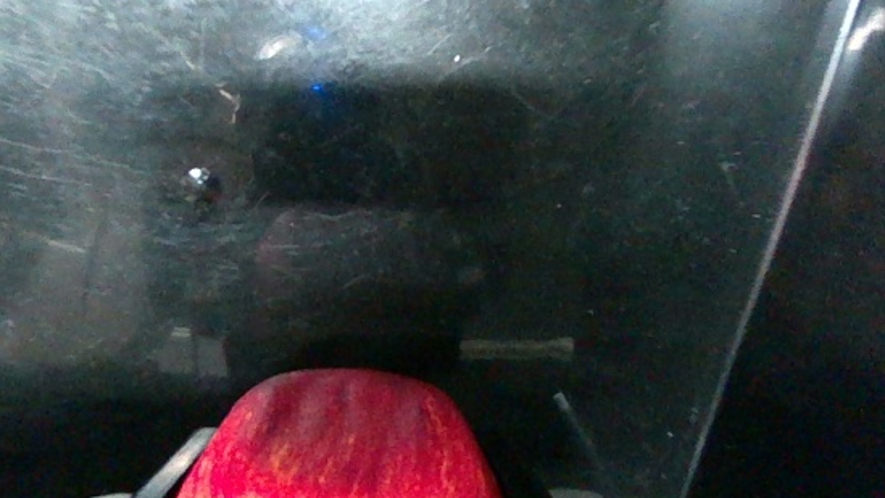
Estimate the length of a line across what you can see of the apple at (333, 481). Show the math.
True size: about 5.7 cm
Opposite edges: (186, 481), (494, 481)
Size in pixels = 494 - 186 = 308 px
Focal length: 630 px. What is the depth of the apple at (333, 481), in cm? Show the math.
Depth = focal length * true size / size in pixels = 630 * 5.7 / 308 = 11.7 cm
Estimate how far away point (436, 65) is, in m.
0.14
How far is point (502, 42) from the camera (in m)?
0.14
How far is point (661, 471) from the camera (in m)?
0.19
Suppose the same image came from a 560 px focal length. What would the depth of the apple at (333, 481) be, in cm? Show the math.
Depth = focal length * true size / size in pixels = 560 * 5.7 / 308 = 10.4 cm
